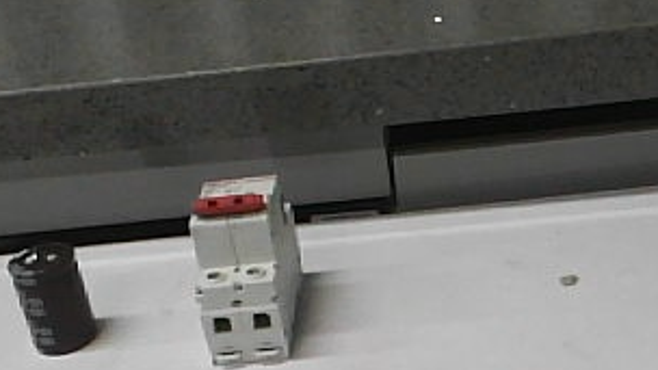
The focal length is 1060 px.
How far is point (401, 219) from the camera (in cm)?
58.5
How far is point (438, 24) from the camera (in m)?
0.570
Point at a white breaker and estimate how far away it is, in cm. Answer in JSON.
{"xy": [243, 219], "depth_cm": 46.1}
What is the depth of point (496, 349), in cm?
46.4
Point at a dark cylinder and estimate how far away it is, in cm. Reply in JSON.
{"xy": [46, 273], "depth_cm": 48.7}
